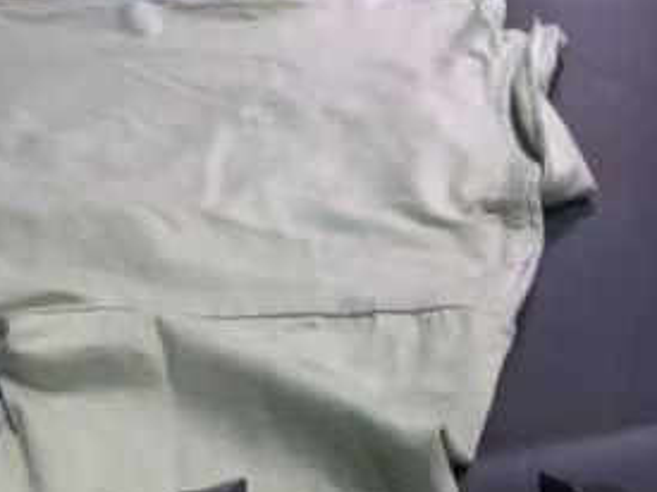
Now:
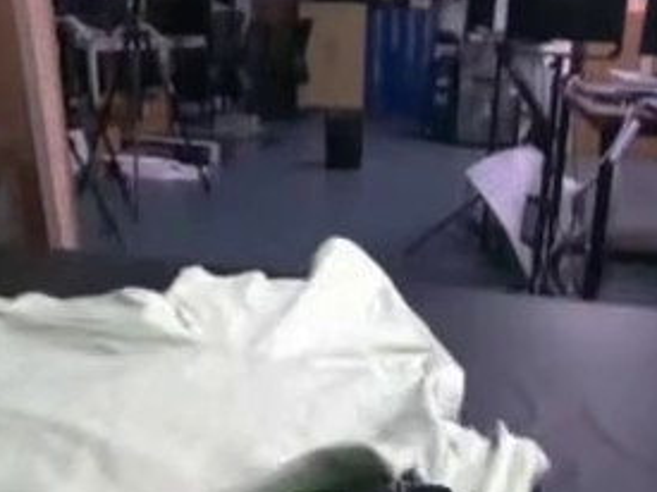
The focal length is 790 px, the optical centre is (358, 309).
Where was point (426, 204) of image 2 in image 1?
out of view
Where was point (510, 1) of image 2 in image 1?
out of view
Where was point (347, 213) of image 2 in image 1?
out of view
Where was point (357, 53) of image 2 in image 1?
out of view
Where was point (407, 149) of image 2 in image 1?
out of view
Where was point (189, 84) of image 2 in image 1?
out of view
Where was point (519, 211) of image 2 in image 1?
out of view
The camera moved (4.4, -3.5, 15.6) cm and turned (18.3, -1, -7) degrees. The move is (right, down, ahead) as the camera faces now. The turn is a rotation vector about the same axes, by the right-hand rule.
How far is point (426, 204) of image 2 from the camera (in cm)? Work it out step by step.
Match in image 1: out of view, so can't triangulate
Estimated depth ≈ 422.5 cm
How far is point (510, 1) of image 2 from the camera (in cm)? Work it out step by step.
Match in image 1: out of view, so can't triangulate
Estimated depth ≈ 210.8 cm
